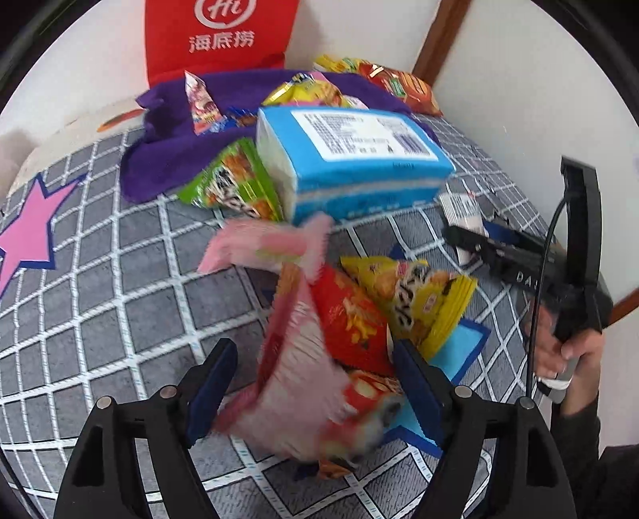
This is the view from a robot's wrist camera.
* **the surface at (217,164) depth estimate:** 13.3cm
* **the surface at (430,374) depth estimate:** 7.9cm
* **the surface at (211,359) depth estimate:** 8.7cm
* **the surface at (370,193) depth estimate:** 17.0cm
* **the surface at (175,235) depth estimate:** 15.2cm
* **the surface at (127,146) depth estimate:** 18.4cm
